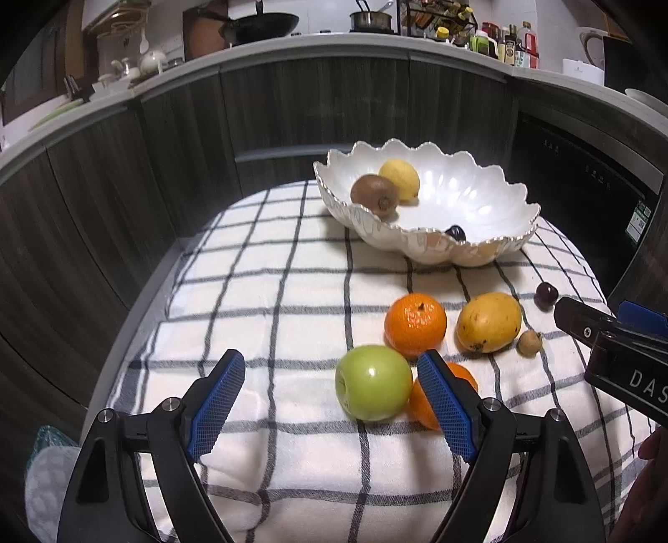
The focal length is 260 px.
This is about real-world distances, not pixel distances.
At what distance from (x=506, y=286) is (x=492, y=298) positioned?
7.8cm

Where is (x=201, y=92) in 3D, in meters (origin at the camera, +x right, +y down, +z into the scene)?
(-0.433, -0.639, 0.593)

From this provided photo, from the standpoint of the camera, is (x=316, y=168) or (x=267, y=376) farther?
(x=316, y=168)

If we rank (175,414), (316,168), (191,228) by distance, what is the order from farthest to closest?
1. (191,228)
2. (316,168)
3. (175,414)

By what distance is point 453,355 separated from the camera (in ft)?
0.605

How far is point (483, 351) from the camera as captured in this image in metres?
0.169

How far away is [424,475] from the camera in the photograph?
120 millimetres

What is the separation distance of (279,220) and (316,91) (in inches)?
23.28

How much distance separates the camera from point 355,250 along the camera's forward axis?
0.926 ft

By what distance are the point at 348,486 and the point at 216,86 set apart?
97.7 centimetres

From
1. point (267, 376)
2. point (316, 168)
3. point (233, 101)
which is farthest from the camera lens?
point (233, 101)

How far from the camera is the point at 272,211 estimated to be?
0.352m

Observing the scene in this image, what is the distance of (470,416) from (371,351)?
0.083m

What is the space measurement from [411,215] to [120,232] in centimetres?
92.2

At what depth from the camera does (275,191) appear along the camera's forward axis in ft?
1.309

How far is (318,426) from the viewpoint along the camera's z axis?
0.150 meters

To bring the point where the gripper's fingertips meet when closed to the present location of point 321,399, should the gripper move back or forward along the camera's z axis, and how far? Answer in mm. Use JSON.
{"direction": "forward", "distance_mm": 34}

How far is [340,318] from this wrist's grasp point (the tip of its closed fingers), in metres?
0.086

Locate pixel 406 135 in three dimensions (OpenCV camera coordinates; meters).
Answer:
(0.251, -0.491, 0.721)

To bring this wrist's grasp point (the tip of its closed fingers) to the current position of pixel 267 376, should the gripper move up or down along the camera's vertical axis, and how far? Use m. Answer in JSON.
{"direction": "down", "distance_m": 0.033}

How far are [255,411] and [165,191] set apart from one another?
3.501 ft

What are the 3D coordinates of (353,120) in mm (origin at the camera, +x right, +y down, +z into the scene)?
(73, -522, 700)

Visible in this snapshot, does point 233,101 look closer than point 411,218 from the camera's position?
No

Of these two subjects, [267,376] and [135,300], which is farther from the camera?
[135,300]

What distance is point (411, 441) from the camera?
0.454ft

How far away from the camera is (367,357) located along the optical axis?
0.141m

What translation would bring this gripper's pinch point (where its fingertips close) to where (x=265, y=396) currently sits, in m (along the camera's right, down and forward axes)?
(-0.046, 0.045, 0.035)
